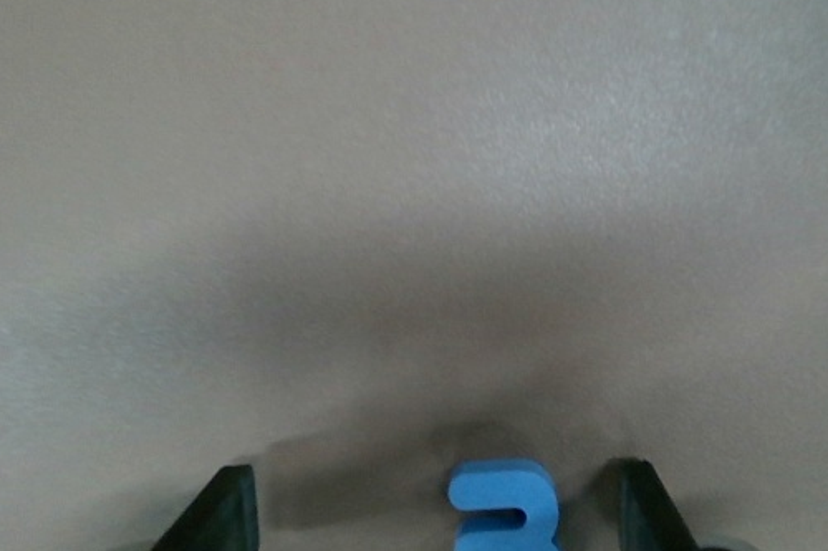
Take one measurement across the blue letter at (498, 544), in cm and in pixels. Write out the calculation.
Actual size ≈ 2.3 cm
Endpoints: (455, 549), (557, 539)
Size in the image = √((557 − 455)² + (549 − 539)²) = 102 px
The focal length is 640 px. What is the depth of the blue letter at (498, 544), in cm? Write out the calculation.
Depth = focal length × actual size / size in the image = 640 × 2.3 / 102 = 14.4 cm
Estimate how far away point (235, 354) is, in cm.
15.0
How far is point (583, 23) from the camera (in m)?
0.141
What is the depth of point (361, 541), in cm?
15.1
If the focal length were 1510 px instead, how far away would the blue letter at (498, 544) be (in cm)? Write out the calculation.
Depth = focal length × actual size / size in the image = 1510 × 2.3 / 102 = 34.0 cm
